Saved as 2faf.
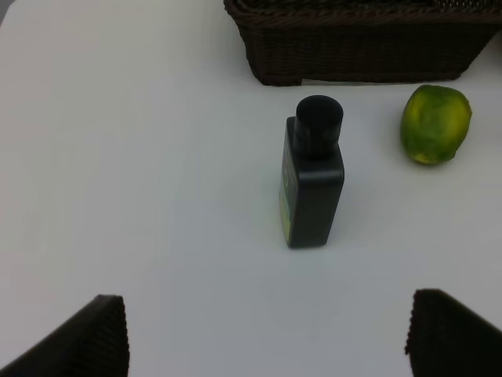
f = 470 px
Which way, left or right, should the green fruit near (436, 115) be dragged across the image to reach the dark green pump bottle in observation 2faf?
Left.
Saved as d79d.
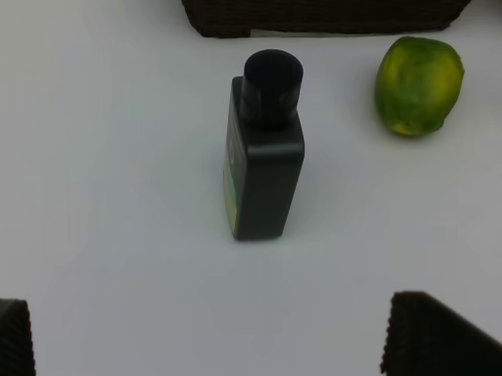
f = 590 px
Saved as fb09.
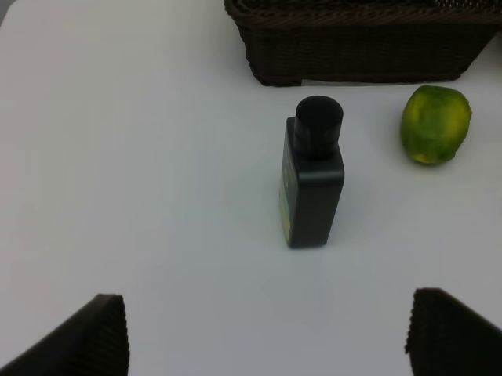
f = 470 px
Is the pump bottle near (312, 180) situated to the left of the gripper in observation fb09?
No.
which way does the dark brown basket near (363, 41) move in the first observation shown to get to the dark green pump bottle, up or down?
Down.
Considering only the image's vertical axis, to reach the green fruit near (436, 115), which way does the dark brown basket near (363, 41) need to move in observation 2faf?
Down.
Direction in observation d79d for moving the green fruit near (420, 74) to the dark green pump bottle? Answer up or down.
Down.
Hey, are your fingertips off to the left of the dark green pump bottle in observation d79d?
Yes.
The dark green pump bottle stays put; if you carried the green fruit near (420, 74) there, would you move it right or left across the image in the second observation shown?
Left.
